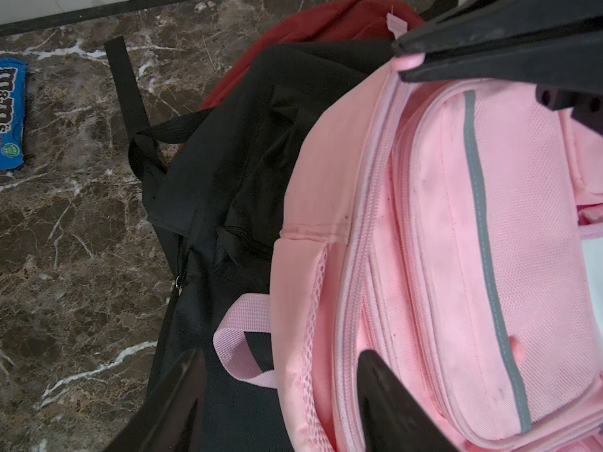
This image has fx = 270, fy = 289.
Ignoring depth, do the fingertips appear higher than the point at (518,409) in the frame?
yes
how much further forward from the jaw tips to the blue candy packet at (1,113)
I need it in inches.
11.0 inches
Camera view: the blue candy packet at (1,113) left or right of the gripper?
left
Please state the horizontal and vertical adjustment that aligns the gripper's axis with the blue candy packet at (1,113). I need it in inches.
13.2 inches left, 1.4 inches up
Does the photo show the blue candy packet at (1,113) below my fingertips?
no
